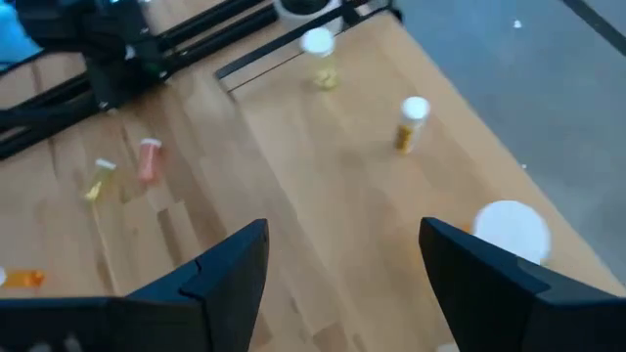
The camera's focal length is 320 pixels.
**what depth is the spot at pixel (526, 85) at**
approx. 53in

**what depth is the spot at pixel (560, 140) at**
approx. 49in

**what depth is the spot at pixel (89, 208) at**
approx. 19in

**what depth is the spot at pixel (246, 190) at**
approx. 18in

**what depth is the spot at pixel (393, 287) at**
approx. 10in

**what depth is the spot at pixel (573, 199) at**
approx. 46in

